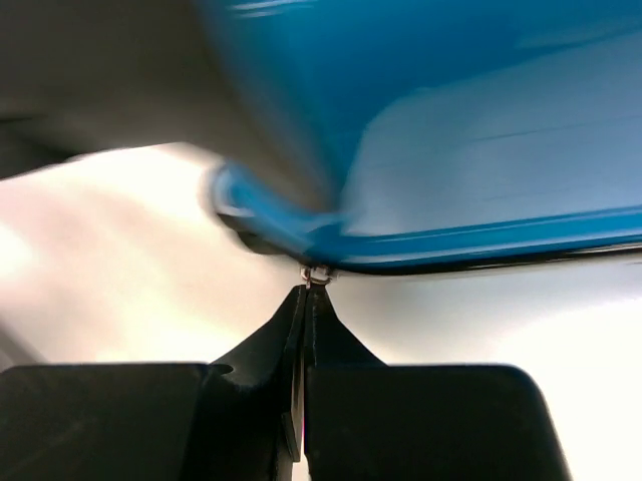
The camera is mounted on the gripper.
The distance between the lens and pixel (538, 312) is 0.219 m.
The distance between the lens and pixel (53, 229) is 0.351 m.
Comparing pixel (402, 402) with pixel (163, 312), the nearer to the camera is pixel (402, 402).
